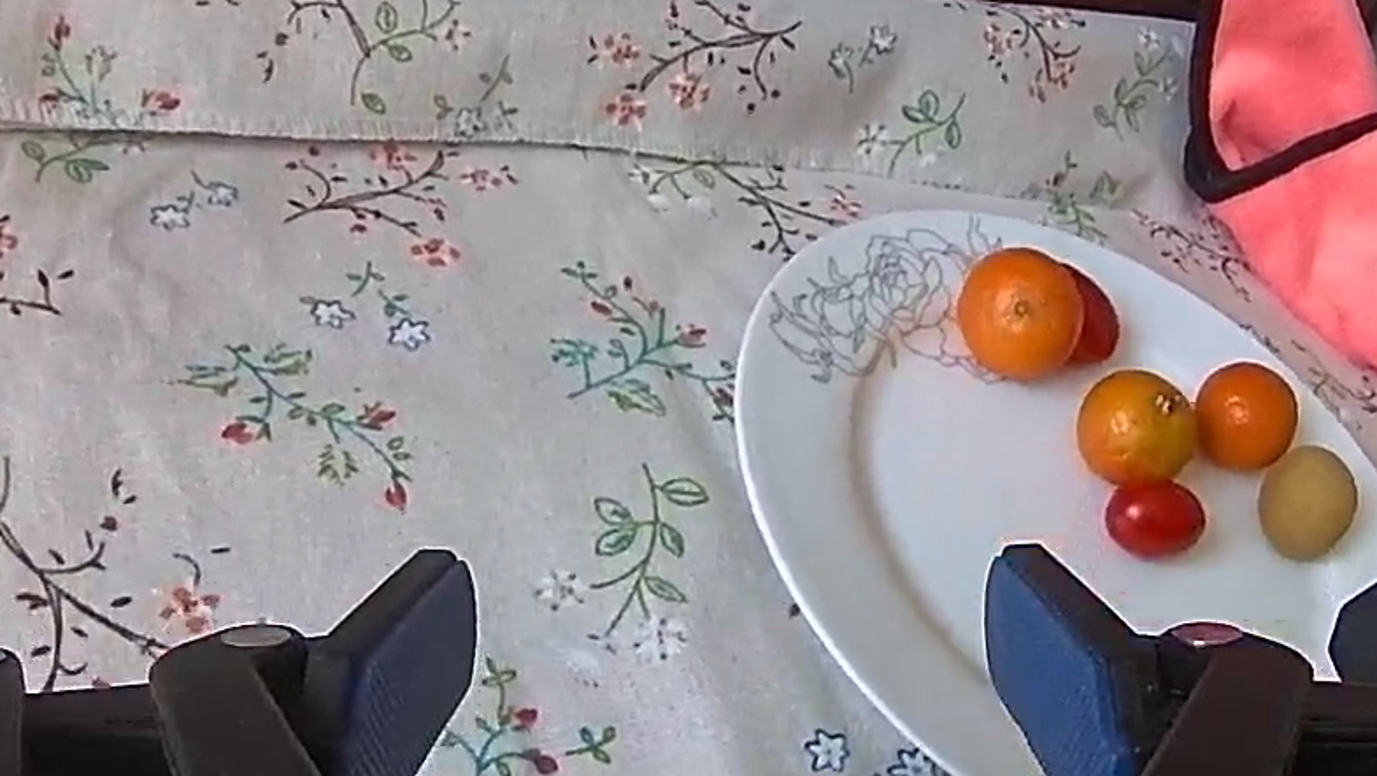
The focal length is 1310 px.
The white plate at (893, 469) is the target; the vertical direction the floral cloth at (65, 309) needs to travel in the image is down.
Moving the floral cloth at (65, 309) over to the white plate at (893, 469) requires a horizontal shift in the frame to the right.
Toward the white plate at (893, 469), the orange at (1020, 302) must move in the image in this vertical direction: down.
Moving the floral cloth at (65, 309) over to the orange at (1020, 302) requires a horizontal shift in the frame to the right.
